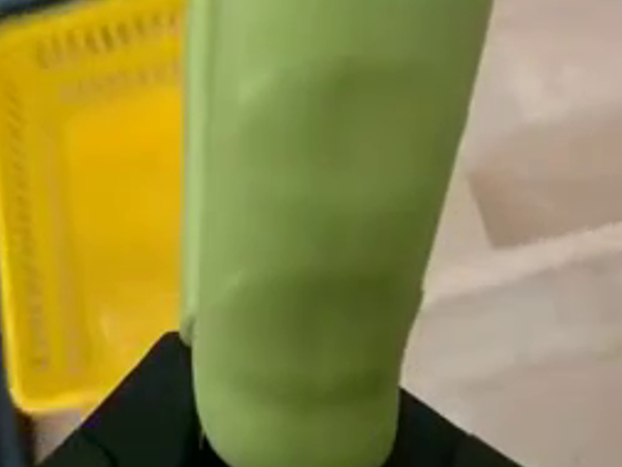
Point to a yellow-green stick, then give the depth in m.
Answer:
(338, 102), 0.054 m

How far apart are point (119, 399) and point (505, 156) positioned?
10.96 inches

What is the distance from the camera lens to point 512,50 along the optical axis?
13.88 inches

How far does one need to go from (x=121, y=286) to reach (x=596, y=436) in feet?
0.605

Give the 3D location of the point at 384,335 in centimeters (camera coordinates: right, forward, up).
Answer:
(0.5, 6.3, -0.8)

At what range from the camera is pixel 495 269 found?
323 mm

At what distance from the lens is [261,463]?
66mm

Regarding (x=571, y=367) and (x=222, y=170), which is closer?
(x=222, y=170)

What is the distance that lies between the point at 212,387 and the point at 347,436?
1.2 centimetres

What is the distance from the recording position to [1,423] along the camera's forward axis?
29.8 centimetres

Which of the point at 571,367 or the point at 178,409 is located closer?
the point at 178,409

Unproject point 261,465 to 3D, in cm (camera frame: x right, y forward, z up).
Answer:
(-0.4, 6.7, -1.9)

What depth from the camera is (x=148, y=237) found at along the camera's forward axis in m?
0.329

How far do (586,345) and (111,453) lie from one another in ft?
0.886

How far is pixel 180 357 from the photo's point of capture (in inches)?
3.77

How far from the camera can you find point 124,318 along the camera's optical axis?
317mm

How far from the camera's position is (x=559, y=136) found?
0.339 metres

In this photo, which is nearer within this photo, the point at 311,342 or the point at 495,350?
the point at 311,342
